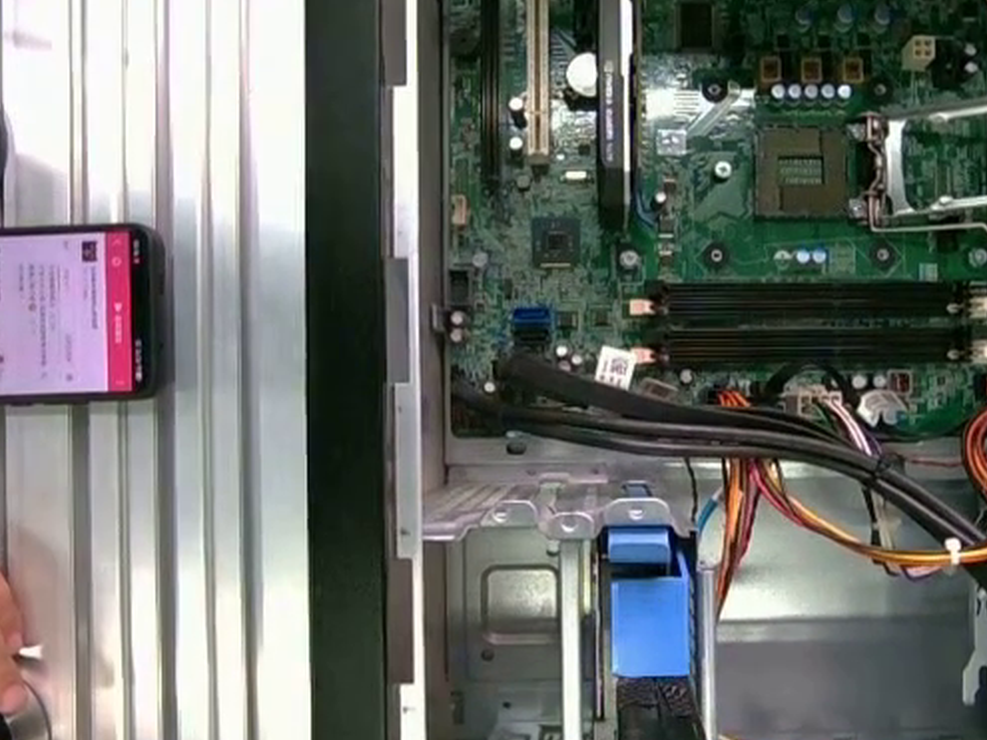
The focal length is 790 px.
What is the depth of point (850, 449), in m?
0.290
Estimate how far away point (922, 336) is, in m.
0.348
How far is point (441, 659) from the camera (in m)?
0.349
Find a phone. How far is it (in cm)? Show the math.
Position in the image: (62, 312)
Opposite edges: (63, 225), (71, 402)
Size in pixels = √((71 - 63)² + (402 - 225)²) = 177 px
Physical size ≈ 8.0 cm
Distance = focal length · physical size / size in pixels = 790 · 8.0 / 177 = 35.7 cm
